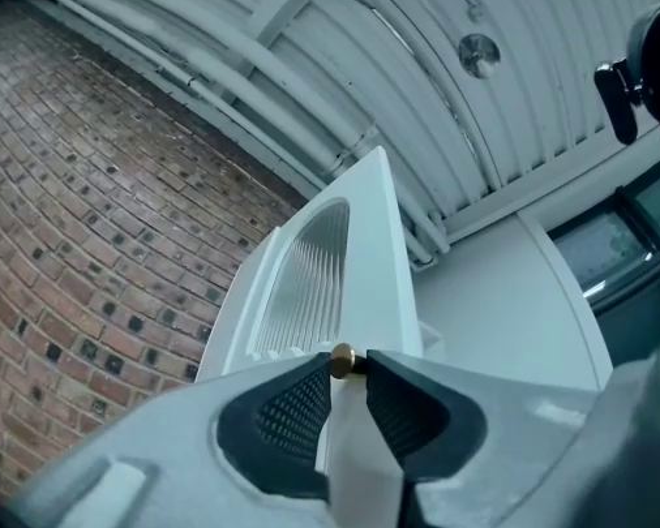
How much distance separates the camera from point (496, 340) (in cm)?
93.1

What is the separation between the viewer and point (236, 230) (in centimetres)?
74.7

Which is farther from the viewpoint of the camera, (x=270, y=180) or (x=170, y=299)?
(x=270, y=180)

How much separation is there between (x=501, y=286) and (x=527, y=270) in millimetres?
207

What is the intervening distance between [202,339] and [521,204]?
6.476 feet

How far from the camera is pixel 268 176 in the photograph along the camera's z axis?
990 mm

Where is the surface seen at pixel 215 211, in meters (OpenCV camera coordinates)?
(-0.447, -0.198, 0.710)

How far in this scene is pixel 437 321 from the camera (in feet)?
4.32

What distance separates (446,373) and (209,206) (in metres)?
0.86

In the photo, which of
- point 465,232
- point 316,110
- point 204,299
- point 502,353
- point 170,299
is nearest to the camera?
point 170,299

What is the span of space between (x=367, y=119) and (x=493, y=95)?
0.85 metres

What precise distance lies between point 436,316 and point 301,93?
63.31 inches

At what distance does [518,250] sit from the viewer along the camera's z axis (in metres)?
1.02

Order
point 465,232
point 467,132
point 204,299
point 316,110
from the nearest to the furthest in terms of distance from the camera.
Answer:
1. point 204,299
2. point 316,110
3. point 467,132
4. point 465,232

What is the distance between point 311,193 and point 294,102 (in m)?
0.52

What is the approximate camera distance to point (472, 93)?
30.32 inches

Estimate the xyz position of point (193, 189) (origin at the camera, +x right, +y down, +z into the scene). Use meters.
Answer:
(-0.535, -0.281, 0.670)

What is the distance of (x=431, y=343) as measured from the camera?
951mm

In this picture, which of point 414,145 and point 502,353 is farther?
point 414,145

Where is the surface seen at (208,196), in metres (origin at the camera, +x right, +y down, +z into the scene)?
(-0.490, -0.263, 0.708)

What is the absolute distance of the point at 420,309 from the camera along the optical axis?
1.48 metres

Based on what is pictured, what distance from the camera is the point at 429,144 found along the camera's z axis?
1096 millimetres

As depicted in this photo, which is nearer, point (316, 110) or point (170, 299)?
point (170, 299)
